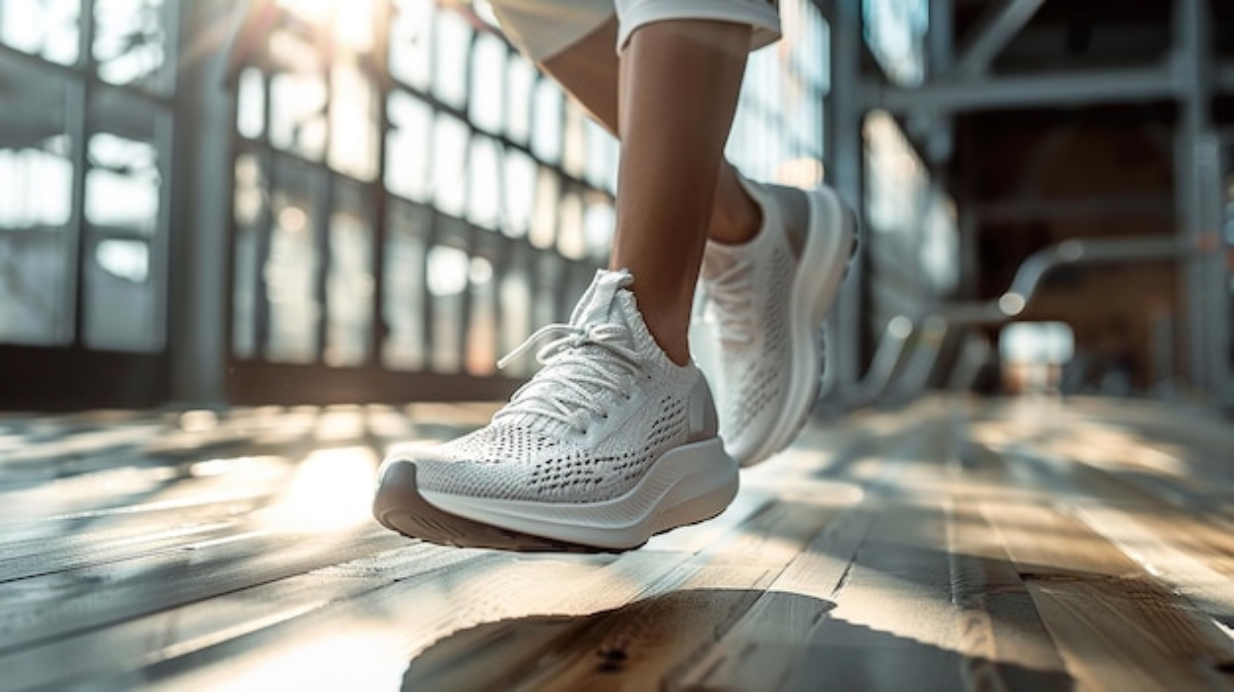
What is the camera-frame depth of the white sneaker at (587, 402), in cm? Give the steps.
Edges: (374, 515), (633, 281)
Real size across the view ~ 18.7 cm
Size in the image = sqrt((633 - 374)**2 + (515 - 281)**2) = 349 px
Focal length ~ 1180 px
Distance = focal length * real size / size in the image = 1180 * 18.7 / 349 = 63.2 cm
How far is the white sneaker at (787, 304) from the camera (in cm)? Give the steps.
Edges: (814, 188), (744, 466)
Real size across the view ~ 22.3 cm
Size in the image = sqrt((814 - 744)**2 + (466 - 188)**2) = 287 px
Distance = focal length * real size / size in the image = 1180 * 22.3 / 287 = 91.7 cm
